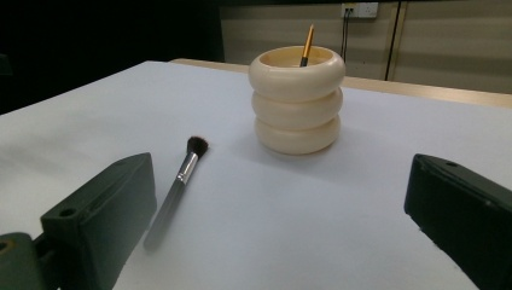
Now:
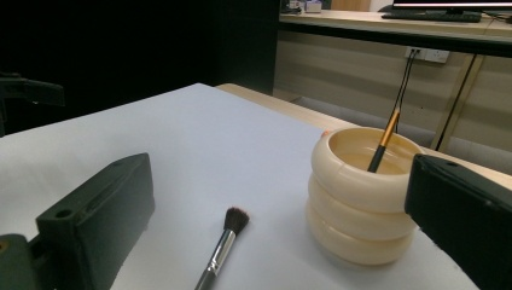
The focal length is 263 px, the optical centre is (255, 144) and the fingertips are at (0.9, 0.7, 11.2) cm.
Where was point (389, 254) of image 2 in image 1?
[326, 137]
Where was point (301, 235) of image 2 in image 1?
[254, 148]
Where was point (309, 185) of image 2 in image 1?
[253, 103]
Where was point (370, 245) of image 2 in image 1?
[308, 133]
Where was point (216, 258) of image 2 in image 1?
[182, 172]
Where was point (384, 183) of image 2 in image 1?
[307, 73]
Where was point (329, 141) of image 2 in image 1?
[260, 59]
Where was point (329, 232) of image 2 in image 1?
[274, 135]
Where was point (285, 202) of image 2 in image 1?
[239, 130]
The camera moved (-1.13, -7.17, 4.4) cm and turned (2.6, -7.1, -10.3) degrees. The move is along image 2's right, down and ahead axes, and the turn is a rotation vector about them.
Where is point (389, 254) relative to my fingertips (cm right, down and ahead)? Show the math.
Same point in image 1: (326, 137)
Lens distortion: small
Without the rotation = (326, 137) rotated by (-2.6, 7.1, 10.3) degrees = (361, 165)
Disparity in y = 165 - 254 = -89 px
Pixels from centre = 165 - 144 = 21 px
Depth = (focal length * move down - pixels from centre * move ahead) / disparity = (263 * (-7.17) - 21 * 4.4) / (-89) = (-1885.71 - 92.4) / (-89) = -1978.11 / (-89) = 22.2 cm
Right of the camera = (x - centre x) * depth / focal length = (389 - 255) * 22.2 / 263 = 11.3 cm
Down from the camera = (y - centre y) * depth / focal length = (254 - 144) * 22.2 / 263 = 9.3 cm
Offset = (right, down, depth) - fingertips = (11.3, 9.3, 22.2) - (0.9, 0.7, 11.2) = (10.4, 8.6, 11.0) cm
Between the fingers? no
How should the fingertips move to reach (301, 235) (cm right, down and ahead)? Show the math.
Same point in image 1: (254, 148)
Lens distortion: small
Without the rotation = (254, 148) rotated by (-2.6, 7.1, 10.3) degrees = (285, 163)
Disparity in y = 163 - 235 = -72 px
Pixels from centre = 163 - 144 = 19 px
Depth = (focal length * move down - pixels from centre * move ahead) / disparity = (263 * (-7.17) - 19 * 4.4) / (-72) = (-1885.71 - 83.6) / (-72) = -1969.31 / (-72) = 27.4 cm
Right of the camera = (x - centre x) * depth / focal length = (301 - 255) * 27.4 / 263 = 4.8 cm
Down from the camera = (y - centre y) * depth / focal length = (235 - 144) * 27.4 / 263 = 9.5 cm
Offset = (right, down, depth) - fingertips = (4.8, 9.5, 27.4) - (0.9, 0.7, 11.2) = (3.9, 8.8, 16.2) cm
Between the fingers? no
